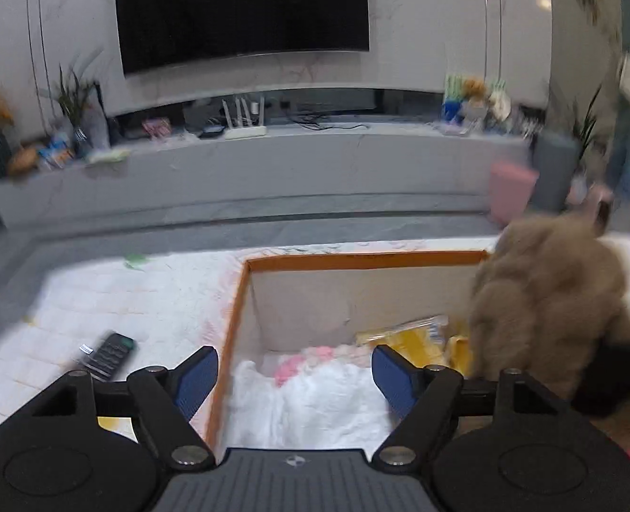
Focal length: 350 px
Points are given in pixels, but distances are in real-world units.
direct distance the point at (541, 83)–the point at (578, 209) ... 30.7 inches
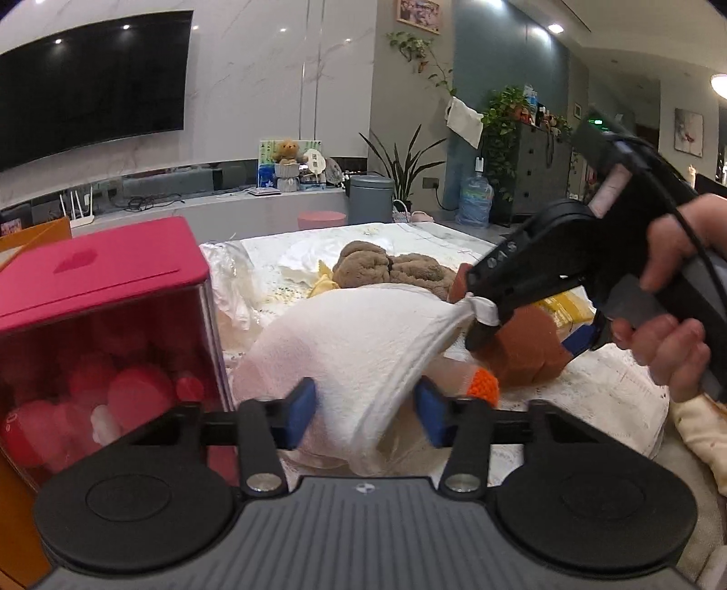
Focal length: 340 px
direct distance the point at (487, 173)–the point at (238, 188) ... 78.2 inches
